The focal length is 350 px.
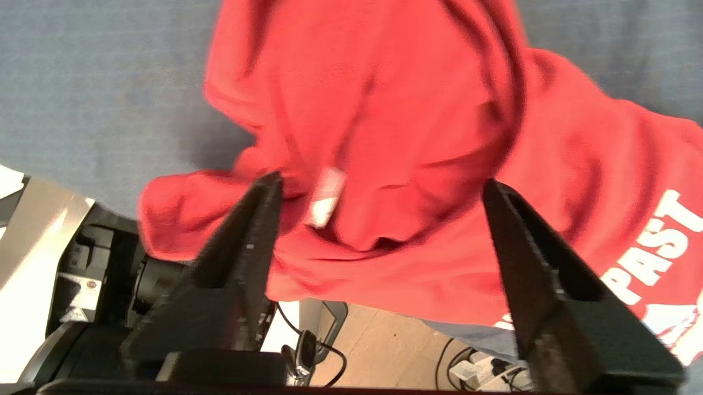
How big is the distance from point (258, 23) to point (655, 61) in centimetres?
17.4

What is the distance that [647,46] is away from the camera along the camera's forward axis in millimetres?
155

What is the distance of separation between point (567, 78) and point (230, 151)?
0.14m

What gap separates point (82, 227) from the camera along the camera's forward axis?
489 mm

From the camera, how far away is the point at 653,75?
0.16 metres

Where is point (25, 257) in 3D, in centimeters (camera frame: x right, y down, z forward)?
(-46.2, 8.2, 48.8)

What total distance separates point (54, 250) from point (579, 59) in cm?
64.3

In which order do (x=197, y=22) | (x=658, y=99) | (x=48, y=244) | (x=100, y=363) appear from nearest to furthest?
(x=197, y=22) → (x=658, y=99) → (x=100, y=363) → (x=48, y=244)

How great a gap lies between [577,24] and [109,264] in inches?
24.81

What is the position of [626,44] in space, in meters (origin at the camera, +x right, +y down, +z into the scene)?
(0.119, -0.068, 0.153)

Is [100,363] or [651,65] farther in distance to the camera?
[100,363]

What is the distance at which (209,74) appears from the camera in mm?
140

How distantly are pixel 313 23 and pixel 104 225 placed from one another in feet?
1.67

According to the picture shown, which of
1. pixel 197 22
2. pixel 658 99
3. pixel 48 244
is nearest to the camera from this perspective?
pixel 197 22

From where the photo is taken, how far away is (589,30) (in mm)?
148

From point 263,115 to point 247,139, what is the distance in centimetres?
2.1

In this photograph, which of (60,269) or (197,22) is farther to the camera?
(60,269)

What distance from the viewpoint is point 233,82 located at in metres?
0.14

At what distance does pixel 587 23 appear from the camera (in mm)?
147

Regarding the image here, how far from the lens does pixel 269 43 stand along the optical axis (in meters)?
0.13

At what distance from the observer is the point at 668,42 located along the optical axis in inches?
6.12

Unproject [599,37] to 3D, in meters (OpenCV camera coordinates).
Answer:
(0.105, -0.070, 0.150)

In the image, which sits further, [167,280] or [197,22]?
[167,280]
